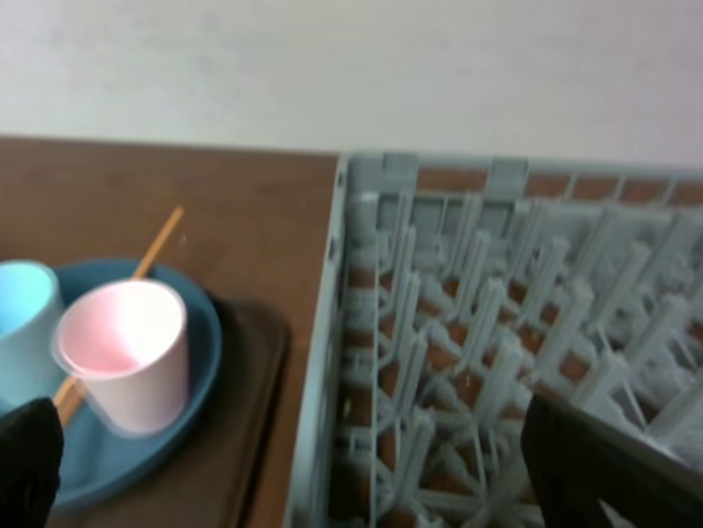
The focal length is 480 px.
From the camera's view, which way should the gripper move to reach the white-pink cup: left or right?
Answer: left
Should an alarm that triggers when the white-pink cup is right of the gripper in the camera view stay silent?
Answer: yes
